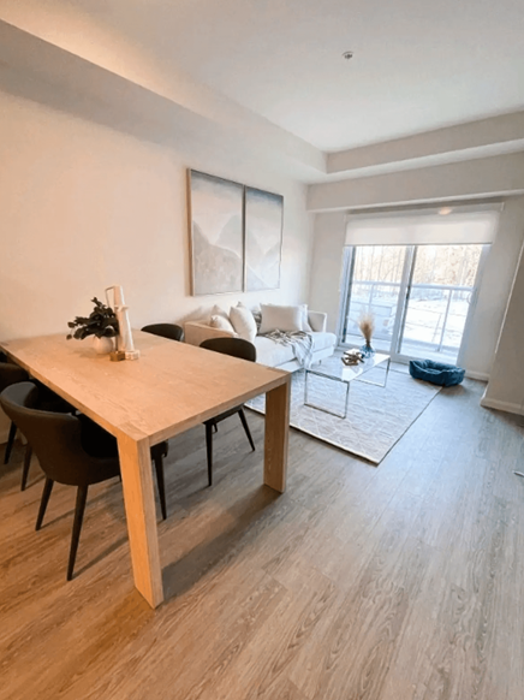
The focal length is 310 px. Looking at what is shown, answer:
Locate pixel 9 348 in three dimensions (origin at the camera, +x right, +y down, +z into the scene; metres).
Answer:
(-1.68, -0.01, 2.03)

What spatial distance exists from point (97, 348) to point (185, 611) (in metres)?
1.44

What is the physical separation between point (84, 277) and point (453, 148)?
3.67 m

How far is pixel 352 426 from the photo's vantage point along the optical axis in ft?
9.00

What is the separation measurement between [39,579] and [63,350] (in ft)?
4.09

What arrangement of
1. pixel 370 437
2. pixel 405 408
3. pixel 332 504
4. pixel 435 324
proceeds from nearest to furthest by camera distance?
pixel 332 504 < pixel 370 437 < pixel 405 408 < pixel 435 324

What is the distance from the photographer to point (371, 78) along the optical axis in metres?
2.45

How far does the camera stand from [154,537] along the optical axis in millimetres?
1200

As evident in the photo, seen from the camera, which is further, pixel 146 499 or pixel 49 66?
pixel 49 66

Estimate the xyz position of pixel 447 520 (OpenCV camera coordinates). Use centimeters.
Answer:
(104, 95, 178)

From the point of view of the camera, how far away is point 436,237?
4081mm

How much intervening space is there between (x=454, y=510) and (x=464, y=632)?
0.72 metres

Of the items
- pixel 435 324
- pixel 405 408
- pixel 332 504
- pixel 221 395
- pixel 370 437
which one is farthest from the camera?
pixel 435 324

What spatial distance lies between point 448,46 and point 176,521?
131 inches

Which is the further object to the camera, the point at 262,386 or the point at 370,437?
the point at 370,437

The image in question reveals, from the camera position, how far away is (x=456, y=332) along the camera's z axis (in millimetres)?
4261

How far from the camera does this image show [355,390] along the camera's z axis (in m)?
3.57

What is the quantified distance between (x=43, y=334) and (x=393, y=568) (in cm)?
276

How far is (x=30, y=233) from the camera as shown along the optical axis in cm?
223

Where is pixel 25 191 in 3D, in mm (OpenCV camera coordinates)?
(-1662, -1107, 2173)

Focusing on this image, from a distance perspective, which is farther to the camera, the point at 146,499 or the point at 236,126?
the point at 236,126

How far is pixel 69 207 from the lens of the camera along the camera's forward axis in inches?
94.2

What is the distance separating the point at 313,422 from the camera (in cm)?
277
